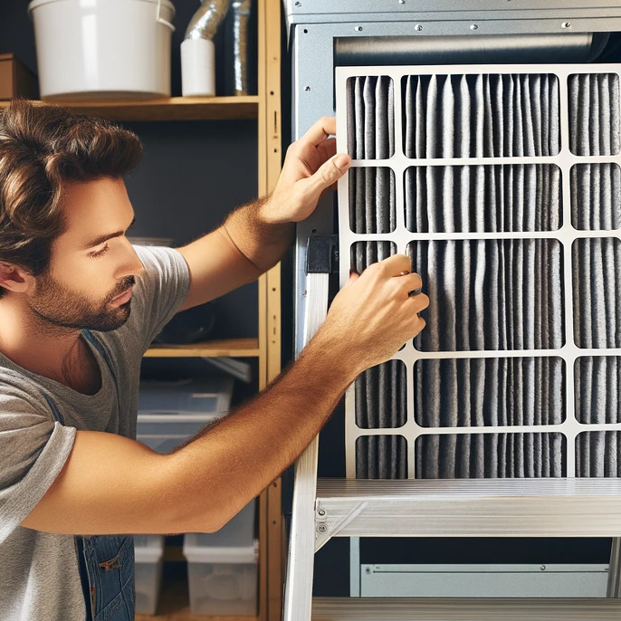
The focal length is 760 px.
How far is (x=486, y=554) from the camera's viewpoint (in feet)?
4.47

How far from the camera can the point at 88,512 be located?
97 cm

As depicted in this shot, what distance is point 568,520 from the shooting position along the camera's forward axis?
0.96 metres

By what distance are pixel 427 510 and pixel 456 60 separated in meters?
0.70

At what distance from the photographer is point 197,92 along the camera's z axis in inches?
71.8

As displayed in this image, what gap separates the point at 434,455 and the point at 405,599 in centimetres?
21

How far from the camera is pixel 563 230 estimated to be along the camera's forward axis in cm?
110

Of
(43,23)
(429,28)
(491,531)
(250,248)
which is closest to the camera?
(491,531)

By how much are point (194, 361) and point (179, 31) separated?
0.93 metres

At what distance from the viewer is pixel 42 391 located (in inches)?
43.4

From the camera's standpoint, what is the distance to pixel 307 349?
1048mm

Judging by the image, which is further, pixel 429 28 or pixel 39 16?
pixel 39 16

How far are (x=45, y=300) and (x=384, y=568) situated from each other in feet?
2.40

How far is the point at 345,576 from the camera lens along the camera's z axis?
4.34ft

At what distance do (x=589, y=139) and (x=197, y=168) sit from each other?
127 centimetres

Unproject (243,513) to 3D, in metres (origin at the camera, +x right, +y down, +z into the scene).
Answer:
(-0.16, 0.50, 1.84)

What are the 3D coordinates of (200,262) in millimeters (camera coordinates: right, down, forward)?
(-218, -94, 1489)

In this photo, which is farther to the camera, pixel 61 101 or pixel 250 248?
pixel 61 101

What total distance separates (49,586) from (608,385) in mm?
871

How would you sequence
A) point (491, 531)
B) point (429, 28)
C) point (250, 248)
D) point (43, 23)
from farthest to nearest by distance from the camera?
point (43, 23) > point (250, 248) > point (429, 28) > point (491, 531)

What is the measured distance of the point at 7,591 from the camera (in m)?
1.11

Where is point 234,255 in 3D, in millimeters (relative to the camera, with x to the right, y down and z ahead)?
(-148, -107, 1474)
